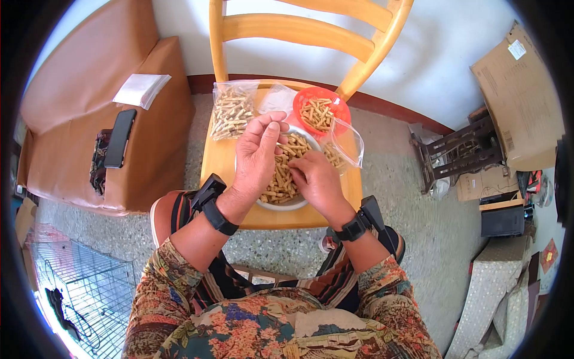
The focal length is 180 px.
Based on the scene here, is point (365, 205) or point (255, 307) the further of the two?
point (365, 205)

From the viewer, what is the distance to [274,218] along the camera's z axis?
0.419 m

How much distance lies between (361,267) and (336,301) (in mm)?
135

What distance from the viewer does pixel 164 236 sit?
0.266 metres

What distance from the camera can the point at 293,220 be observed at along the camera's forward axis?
0.417 meters

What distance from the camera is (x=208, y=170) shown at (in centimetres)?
40.6

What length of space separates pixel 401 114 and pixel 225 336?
1.380m

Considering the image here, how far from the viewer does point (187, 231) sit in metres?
0.244

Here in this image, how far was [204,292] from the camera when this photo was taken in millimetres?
298

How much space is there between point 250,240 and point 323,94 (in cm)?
66.0

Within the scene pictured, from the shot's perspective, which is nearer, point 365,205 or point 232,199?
point 232,199

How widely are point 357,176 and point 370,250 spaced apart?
0.777 feet

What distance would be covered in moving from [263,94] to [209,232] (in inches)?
15.92

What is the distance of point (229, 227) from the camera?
0.259m

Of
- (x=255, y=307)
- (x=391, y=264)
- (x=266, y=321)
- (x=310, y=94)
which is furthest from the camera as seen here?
(x=310, y=94)

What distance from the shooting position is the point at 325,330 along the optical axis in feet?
0.668

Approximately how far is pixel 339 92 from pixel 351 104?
23.61 inches

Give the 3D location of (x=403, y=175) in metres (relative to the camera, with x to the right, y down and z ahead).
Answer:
(0.746, -0.038, 1.050)

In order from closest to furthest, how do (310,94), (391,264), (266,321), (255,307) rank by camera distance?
(266,321), (255,307), (391,264), (310,94)

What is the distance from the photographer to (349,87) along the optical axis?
0.486 meters

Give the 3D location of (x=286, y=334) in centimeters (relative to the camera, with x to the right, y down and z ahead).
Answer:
(-0.6, 21.9, 19.4)

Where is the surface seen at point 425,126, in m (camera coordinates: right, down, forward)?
(1.085, -0.436, 1.138)

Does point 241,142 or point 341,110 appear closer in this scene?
point 241,142
